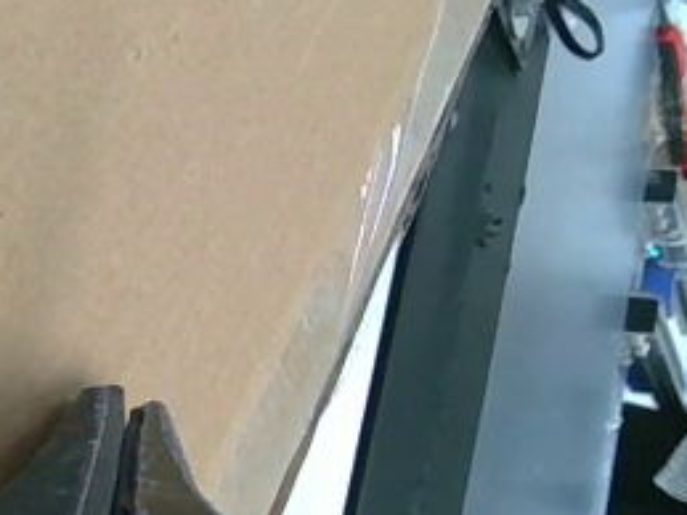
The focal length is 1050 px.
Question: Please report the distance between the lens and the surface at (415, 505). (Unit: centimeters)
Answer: The surface at (415, 505) sits about 46.9 cm away.

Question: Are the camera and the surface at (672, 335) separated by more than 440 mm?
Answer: Yes.

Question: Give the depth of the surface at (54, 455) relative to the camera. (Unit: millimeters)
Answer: 112 mm, roughly.

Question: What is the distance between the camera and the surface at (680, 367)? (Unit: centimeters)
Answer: Its depth is about 111.7 cm.

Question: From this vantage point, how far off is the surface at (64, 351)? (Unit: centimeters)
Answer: The depth is 15.9 cm.

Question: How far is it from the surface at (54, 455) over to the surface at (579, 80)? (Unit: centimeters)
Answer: About 61.8 cm apart.

